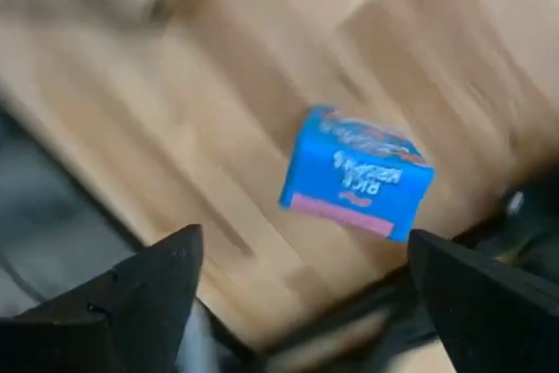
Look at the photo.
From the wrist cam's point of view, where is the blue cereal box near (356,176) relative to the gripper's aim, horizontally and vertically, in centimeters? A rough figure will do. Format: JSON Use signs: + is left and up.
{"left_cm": -3, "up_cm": 0}

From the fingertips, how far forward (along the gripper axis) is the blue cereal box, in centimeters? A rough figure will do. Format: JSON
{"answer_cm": 7}

